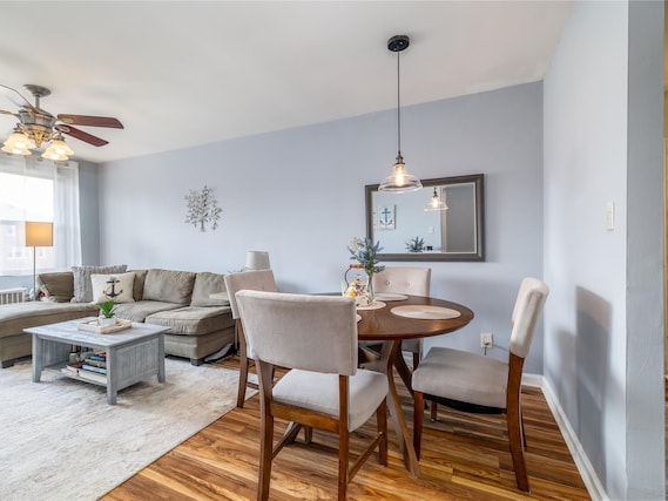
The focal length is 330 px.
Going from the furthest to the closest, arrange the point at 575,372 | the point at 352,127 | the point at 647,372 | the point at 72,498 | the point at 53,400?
the point at 352,127
the point at 53,400
the point at 575,372
the point at 72,498
the point at 647,372

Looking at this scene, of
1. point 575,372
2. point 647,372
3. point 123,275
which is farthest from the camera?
point 123,275

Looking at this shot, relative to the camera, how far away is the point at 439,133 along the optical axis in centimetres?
301

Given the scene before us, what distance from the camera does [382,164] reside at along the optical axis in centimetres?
325

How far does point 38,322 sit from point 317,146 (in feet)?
10.7

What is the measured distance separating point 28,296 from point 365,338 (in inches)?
177

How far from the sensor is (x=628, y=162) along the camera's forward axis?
1.23 m

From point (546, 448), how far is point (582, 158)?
60.8 inches

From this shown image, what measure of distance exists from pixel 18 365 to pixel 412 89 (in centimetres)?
433

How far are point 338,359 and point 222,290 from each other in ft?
9.23

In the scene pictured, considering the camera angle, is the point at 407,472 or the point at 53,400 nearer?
the point at 407,472

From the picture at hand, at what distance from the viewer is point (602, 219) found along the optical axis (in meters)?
1.46

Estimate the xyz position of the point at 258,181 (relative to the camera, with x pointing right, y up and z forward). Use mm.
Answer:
(-879, 804, 3853)

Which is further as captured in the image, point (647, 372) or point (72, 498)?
point (72, 498)

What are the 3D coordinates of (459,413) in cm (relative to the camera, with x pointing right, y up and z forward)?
(83, -109, 227)

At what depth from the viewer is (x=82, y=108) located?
2.97 m

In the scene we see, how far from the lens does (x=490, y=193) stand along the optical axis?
112 inches

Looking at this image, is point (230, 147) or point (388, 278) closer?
point (388, 278)

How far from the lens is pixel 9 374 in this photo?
277 centimetres

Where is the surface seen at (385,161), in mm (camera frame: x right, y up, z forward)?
(488, 854, 3228)

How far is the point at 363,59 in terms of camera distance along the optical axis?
2.33 meters

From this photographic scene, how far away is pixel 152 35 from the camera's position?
6.54 ft

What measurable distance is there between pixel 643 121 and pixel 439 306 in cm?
129
